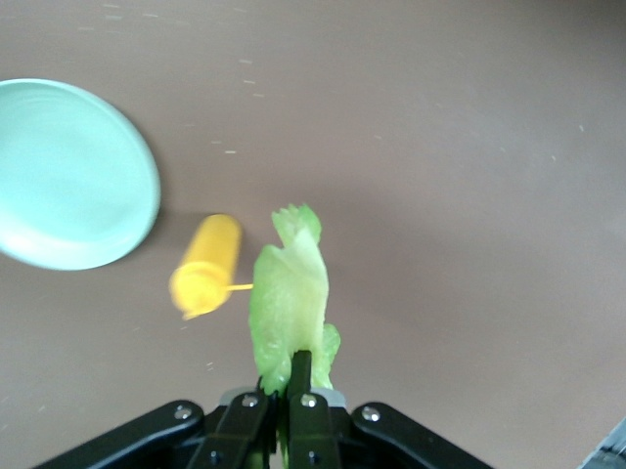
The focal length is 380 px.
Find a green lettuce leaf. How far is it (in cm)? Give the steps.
Pixel: (290, 306)
Edge pixels: (249, 304), (328, 294)
Size in the image = sqrt((328 - 249)^2 + (304 - 294)^2) = 80 px
True size ≈ 3.6 cm
Distance from the camera = focal length * true size / size in the image = 380 * 3.6 / 80 = 17.1 cm
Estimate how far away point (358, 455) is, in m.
0.11
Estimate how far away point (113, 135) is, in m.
0.39
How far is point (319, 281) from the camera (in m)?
0.17
